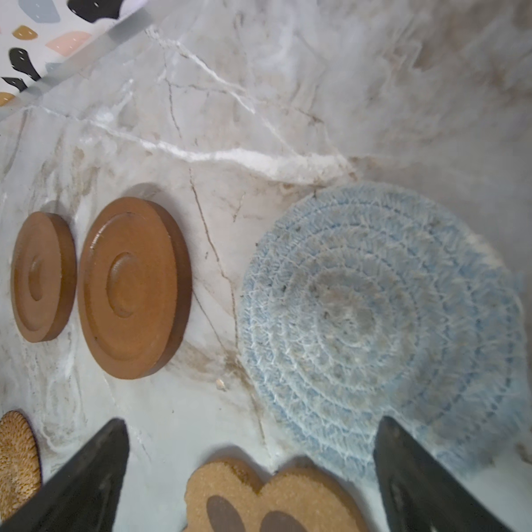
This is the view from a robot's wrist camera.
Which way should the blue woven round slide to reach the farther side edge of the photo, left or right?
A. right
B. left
B
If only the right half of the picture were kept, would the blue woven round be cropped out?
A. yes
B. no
B
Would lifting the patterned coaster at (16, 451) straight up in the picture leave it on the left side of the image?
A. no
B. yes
B
